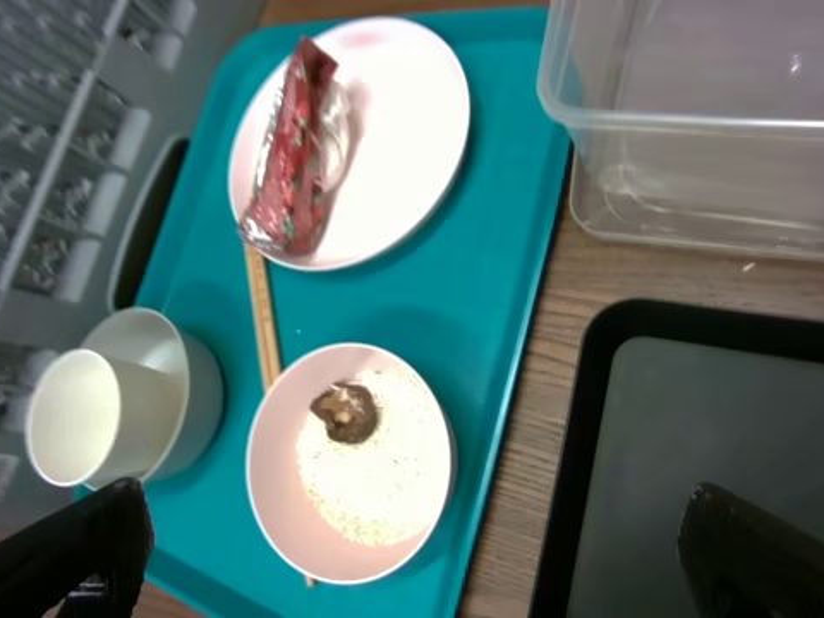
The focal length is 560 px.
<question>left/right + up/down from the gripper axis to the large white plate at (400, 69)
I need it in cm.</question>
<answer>1.0 cm left; 6.1 cm up.</answer>
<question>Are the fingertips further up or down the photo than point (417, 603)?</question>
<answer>Up.</answer>
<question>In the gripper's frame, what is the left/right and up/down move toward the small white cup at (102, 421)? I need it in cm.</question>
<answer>17.3 cm left; 11.4 cm down.</answer>
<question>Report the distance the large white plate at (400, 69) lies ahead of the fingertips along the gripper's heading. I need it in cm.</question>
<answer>34.8 cm.</answer>
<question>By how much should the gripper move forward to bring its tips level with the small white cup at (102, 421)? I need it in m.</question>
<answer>0.180 m.</answer>
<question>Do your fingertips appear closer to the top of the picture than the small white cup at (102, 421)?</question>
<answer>No.</answer>
